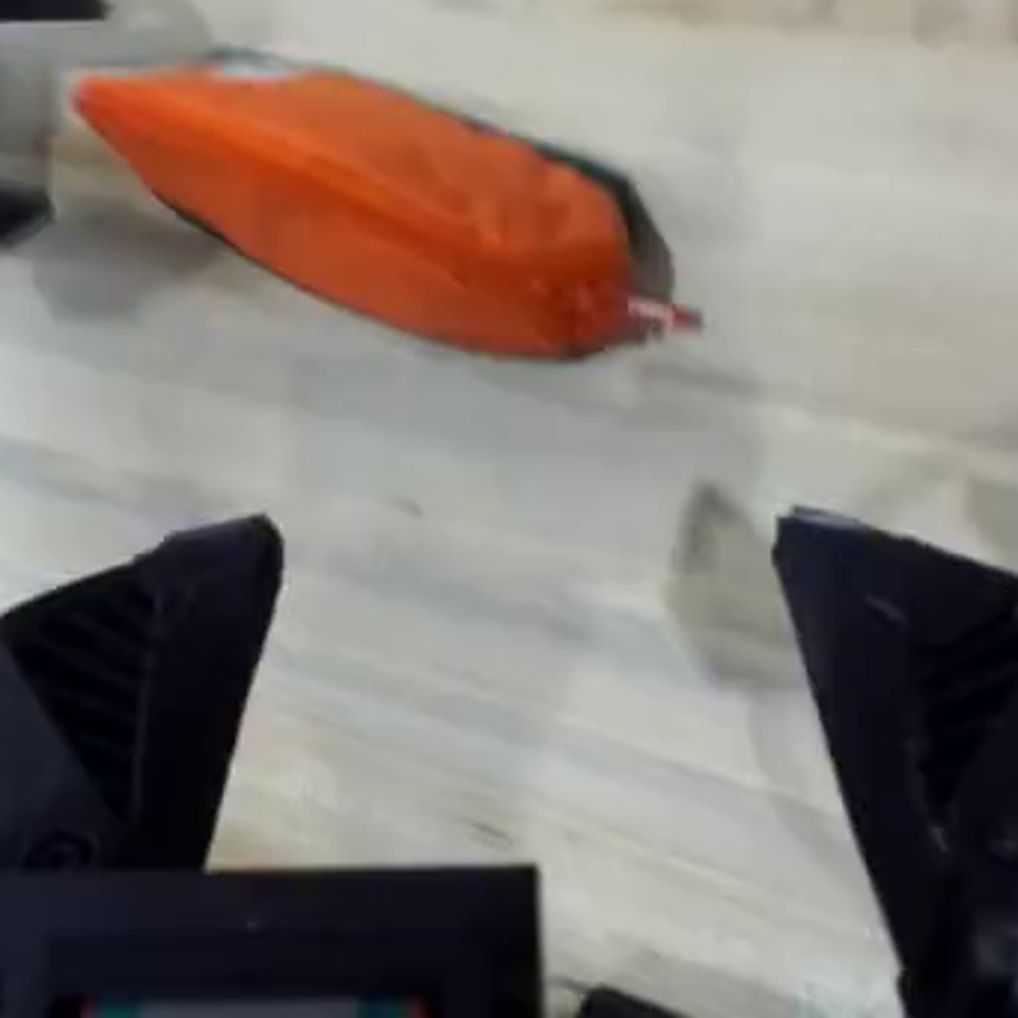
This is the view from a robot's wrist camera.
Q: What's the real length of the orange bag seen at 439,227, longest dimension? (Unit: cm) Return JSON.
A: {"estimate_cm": 25.0}
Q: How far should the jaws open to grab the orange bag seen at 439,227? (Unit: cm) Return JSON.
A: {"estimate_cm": 8.0}
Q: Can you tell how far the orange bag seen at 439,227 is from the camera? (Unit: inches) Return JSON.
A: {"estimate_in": 14.5}
